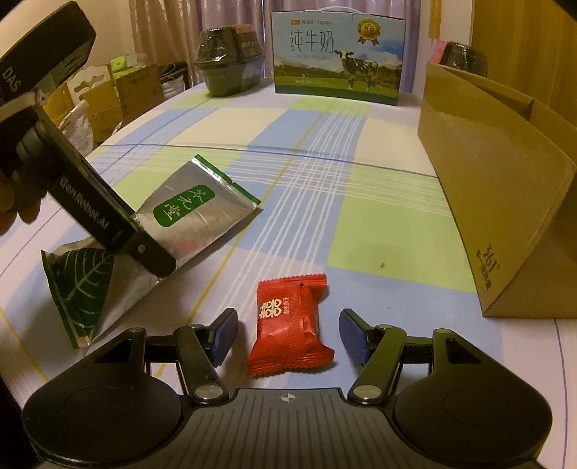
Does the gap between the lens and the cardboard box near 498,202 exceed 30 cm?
nope
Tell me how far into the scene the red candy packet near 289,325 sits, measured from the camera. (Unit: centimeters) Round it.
The camera is 13 cm from the red candy packet near 289,325.
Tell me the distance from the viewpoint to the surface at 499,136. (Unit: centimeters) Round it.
Estimated at 14 cm.
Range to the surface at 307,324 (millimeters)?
Somewhere near 131 mm.
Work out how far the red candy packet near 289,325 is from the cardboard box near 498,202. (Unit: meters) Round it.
It's about 0.17 m.
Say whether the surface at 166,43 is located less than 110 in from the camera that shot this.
yep
